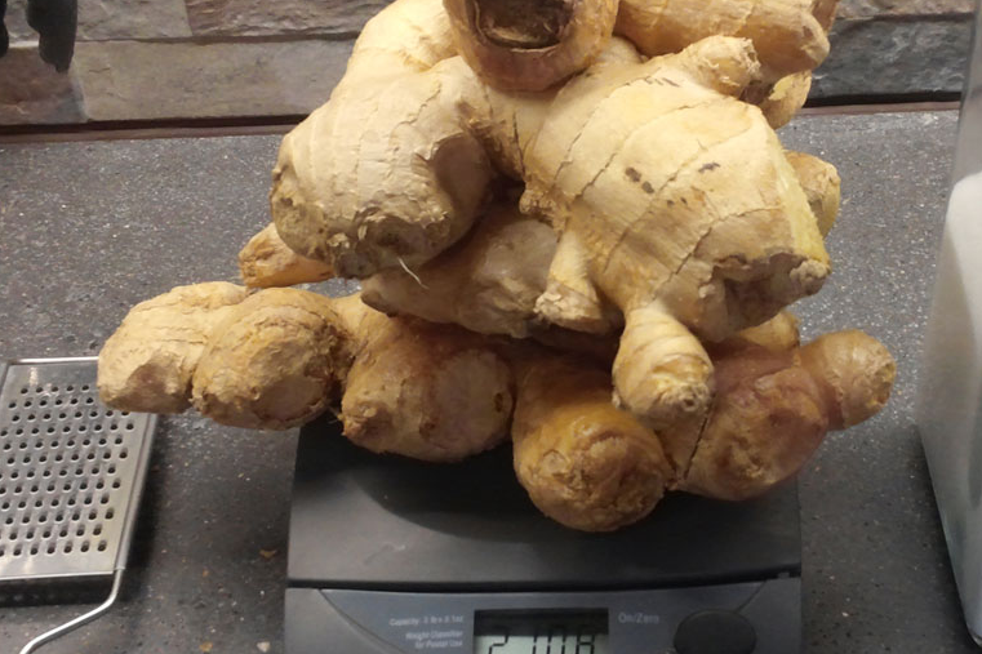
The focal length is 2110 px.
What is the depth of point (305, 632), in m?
0.62
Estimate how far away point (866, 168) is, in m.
0.87
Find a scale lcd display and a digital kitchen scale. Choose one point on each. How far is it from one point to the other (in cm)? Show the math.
Scale lcd display: at (542, 637), depth ≈ 62.2 cm
Digital kitchen scale: at (528, 606), depth ≈ 61.9 cm
Difference across the image ≈ 1.0 cm
Depth difference = 62.2 − 61.9 = 0.3 cm
Straight-line distance = √(difference across the image² + depth difference²) = √(1.0² + 0.3²) = 1.0 cm
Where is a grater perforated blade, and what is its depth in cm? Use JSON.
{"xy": [48, 481], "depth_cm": 69.9}
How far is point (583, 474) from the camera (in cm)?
59.5
